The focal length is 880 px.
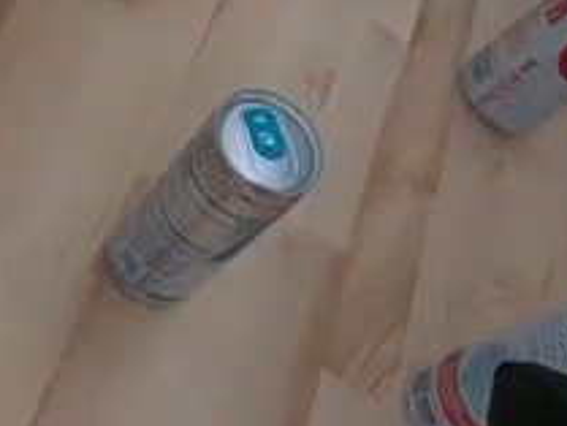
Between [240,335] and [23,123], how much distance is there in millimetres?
168

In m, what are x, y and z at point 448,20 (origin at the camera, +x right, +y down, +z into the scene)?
(0.120, -0.144, 0.698)

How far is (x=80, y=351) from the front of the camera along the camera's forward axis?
1.429 feet

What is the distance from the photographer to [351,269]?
54.8 centimetres

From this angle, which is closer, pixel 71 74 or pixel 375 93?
pixel 71 74

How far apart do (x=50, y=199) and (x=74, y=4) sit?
0.448ft

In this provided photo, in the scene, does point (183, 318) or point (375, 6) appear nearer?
point (183, 318)

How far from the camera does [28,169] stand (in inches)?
18.32

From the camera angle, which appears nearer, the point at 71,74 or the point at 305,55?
the point at 71,74

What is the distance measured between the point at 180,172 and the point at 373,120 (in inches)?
9.60

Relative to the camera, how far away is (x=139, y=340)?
456 millimetres

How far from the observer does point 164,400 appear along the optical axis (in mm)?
449

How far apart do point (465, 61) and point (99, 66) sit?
294 millimetres

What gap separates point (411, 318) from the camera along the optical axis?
1.818 feet

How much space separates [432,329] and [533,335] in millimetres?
111

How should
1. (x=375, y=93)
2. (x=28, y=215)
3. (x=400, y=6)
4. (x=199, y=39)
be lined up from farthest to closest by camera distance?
(x=400, y=6)
(x=375, y=93)
(x=199, y=39)
(x=28, y=215)

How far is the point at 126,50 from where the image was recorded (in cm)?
53.4

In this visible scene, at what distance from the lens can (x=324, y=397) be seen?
0.500 m

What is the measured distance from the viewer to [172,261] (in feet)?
1.388

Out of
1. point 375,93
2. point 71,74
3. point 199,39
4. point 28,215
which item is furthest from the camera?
point 375,93

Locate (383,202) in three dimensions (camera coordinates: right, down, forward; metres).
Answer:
(0.062, -0.006, 0.585)

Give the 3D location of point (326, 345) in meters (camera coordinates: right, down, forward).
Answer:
(0.023, 0.077, 0.515)

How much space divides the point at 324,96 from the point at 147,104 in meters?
0.131
